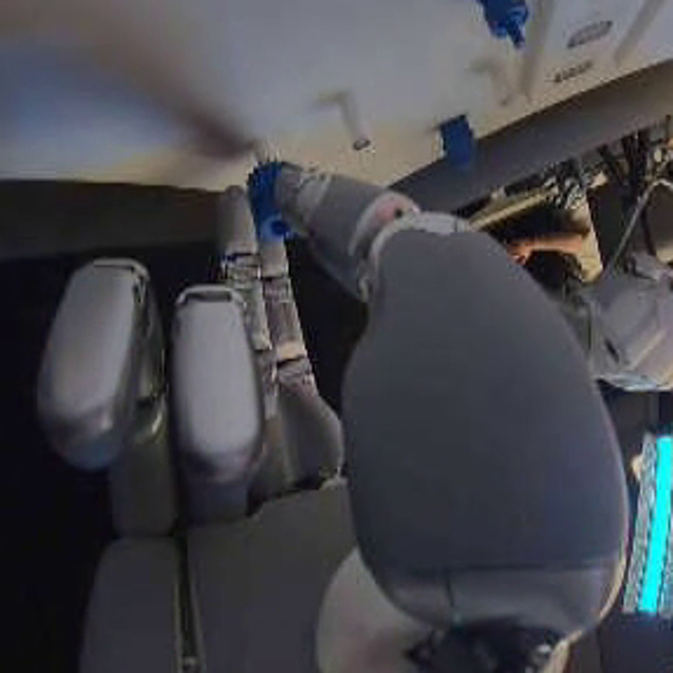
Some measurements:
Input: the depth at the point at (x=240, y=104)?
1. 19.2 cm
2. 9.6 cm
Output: 2
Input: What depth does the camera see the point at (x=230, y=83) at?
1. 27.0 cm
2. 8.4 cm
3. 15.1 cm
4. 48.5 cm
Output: 2
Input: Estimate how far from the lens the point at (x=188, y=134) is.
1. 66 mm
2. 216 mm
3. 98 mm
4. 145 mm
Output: 3
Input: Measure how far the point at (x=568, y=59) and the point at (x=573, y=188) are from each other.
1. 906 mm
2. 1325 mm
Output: 2
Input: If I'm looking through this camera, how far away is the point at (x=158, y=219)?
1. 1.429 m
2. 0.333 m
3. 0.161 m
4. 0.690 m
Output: 3
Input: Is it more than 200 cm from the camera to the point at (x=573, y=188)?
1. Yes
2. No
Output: 2
